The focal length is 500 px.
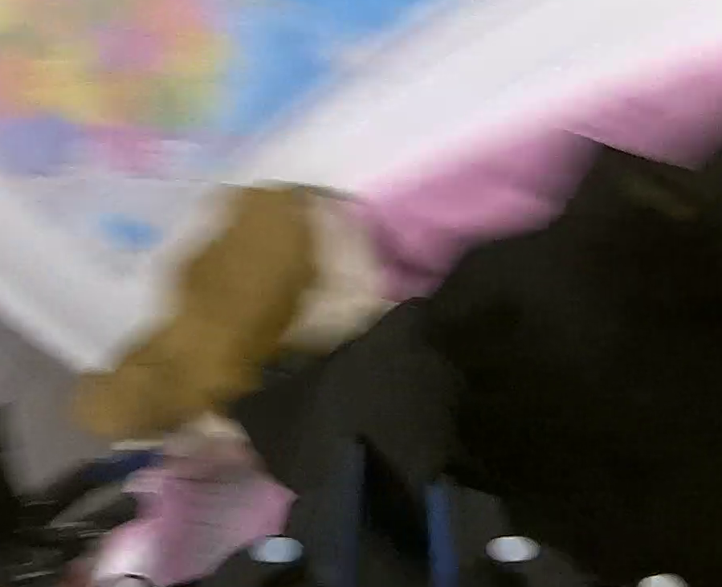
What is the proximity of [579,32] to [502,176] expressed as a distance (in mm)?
127

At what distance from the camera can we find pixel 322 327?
386mm

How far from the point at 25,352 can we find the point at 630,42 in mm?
1551

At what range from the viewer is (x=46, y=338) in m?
1.268

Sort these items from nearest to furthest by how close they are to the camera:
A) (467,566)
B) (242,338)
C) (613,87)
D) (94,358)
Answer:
(467,566)
(613,87)
(242,338)
(94,358)

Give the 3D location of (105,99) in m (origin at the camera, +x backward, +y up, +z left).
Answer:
(-0.445, 0.208, 0.268)

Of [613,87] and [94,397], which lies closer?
[613,87]

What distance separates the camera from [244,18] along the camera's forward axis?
33.3 centimetres

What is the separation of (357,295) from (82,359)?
127.5cm

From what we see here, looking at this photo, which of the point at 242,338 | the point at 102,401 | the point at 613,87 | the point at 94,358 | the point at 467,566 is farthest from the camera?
the point at 94,358

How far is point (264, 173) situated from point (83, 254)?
49.8 cm

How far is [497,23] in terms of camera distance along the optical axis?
0.286m

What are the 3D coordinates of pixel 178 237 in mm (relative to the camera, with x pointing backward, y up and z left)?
(-619, 77, 239)

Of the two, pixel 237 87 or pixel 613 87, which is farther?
pixel 237 87

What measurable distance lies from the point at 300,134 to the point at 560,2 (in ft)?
0.787

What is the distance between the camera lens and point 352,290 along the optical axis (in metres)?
0.400

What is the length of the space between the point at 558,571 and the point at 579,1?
31.3cm

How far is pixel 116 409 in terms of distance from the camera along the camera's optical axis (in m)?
0.509

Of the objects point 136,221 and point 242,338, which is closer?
point 242,338

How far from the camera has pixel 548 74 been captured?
30.1 centimetres

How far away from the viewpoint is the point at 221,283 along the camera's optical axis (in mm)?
427

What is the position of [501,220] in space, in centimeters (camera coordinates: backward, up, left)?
(-36.7, 5.7, -10.7)

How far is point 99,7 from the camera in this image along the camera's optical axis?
34.9 cm
